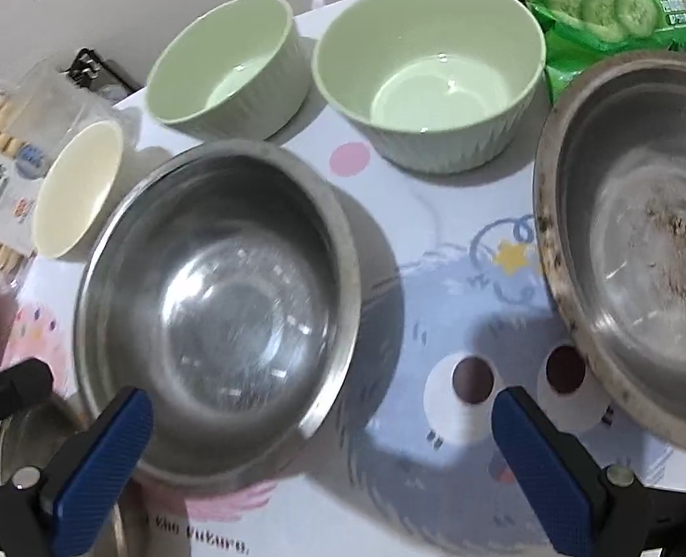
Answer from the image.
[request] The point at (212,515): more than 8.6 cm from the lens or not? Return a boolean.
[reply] true
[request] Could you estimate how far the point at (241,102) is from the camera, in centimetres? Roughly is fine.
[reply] 21 cm
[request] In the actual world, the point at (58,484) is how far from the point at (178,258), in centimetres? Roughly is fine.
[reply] 20 cm
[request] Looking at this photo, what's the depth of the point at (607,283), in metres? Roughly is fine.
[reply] 0.17 m
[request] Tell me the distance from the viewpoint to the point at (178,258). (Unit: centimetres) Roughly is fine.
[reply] 25 cm
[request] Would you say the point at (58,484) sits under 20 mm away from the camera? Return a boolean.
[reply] false
